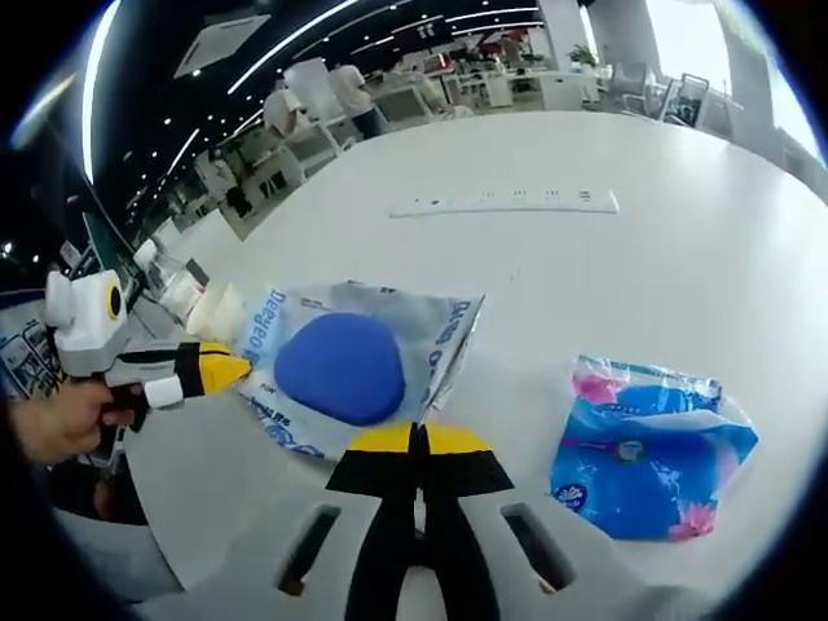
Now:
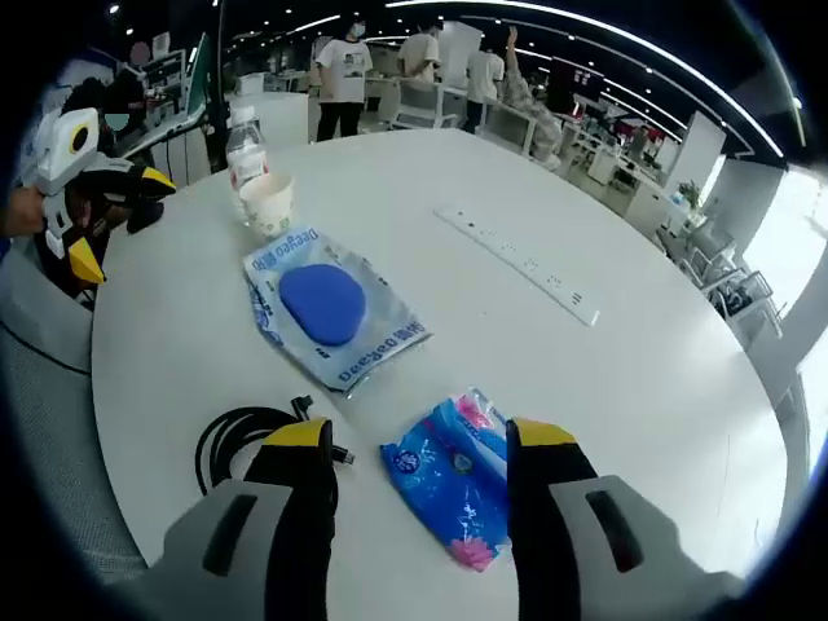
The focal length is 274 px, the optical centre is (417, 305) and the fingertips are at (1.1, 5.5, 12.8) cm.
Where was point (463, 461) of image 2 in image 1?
[630, 446]
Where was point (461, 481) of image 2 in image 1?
[642, 467]
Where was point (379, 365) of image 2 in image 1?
[433, 404]
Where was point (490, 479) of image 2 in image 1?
[669, 441]
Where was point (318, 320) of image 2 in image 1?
[349, 392]
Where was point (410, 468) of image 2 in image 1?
[579, 502]
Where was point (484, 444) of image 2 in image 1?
[635, 412]
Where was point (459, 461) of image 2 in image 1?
[626, 450]
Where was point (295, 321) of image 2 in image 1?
[322, 414]
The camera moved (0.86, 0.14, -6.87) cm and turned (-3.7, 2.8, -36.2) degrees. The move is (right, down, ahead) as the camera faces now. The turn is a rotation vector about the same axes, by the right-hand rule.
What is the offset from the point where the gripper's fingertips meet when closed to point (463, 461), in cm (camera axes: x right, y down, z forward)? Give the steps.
Match in image 1: (630, 446)
Lens distortion: too large to triangulate
Depth by eye ≈ 17.1 cm
Right of the camera ≈ 3.3 cm
Down from the camera ≈ 11.1 cm
From the fingertips = (right, down, depth) - fingertips = (3.3, 11.1, 17.1) - (1.1, 5.5, 12.8) = (2.2, 5.6, 4.3) cm
Between the fingers? no
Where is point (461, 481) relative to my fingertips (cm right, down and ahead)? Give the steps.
Match in image 1: (642, 467)
Lens distortion: too large to triangulate
Depth by eye ≈ 16.4 cm
Right of the camera ≈ 3.1 cm
Down from the camera ≈ 12.5 cm
From the fingertips = (right, down, depth) - fingertips = (3.1, 12.5, 16.4) - (1.1, 5.5, 12.8) = (2.0, 7.0, 3.6) cm
Between the fingers? no
